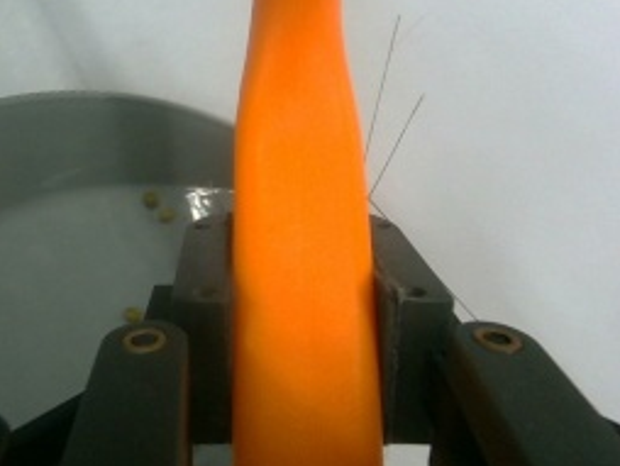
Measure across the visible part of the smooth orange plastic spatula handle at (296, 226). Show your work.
Actual span ≈ 2.2 cm
Edges: (235, 226), (367, 226)
Apparent span = 367 − 235 = 132 px
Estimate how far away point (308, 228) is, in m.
0.086
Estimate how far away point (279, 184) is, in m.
0.090
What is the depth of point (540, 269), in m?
0.187
